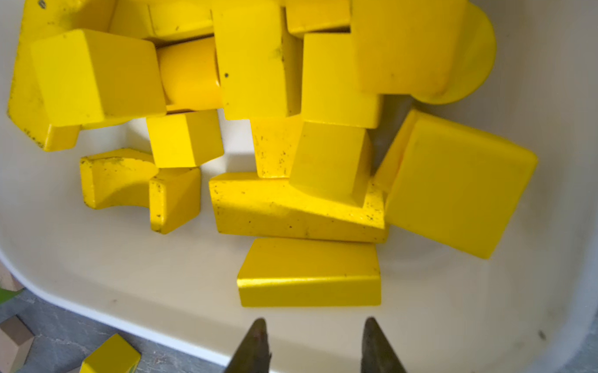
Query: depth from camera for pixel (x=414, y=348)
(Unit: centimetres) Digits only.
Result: 10.5
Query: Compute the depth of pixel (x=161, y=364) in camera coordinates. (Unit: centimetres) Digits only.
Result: 24.4
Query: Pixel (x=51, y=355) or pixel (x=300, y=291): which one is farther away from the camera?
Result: pixel (x=51, y=355)
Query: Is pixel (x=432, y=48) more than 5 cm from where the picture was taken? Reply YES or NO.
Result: YES.
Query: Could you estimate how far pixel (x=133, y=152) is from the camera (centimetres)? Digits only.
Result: 18.1
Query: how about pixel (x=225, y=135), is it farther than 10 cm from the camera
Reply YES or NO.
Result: YES.
